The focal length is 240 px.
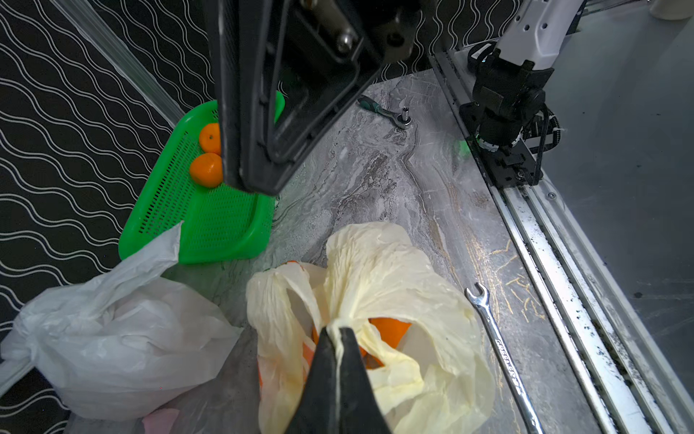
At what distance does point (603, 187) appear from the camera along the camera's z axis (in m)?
0.368

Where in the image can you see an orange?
(389, 328)

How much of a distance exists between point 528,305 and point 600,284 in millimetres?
91

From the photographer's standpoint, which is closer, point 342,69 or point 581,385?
point 342,69

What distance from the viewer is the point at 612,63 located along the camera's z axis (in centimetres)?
48.2

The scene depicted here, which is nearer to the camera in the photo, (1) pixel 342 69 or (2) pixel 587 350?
(1) pixel 342 69

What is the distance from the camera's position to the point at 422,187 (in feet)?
1.453

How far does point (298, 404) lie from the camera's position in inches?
2.43

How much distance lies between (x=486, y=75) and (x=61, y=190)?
29.94 inches

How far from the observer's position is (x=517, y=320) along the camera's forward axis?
313mm

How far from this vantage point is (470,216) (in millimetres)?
395

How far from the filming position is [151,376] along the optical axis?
0.889ft

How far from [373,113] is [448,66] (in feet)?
0.715

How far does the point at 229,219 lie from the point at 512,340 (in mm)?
510

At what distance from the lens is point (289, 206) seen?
494 mm

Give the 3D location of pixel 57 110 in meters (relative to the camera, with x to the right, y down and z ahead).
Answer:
(-0.547, -0.169, 0.465)

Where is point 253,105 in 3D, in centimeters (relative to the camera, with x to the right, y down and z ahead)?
(-3.2, -3.4, 8.8)

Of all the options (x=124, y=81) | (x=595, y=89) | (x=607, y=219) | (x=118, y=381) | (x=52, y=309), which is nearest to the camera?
(x=118, y=381)
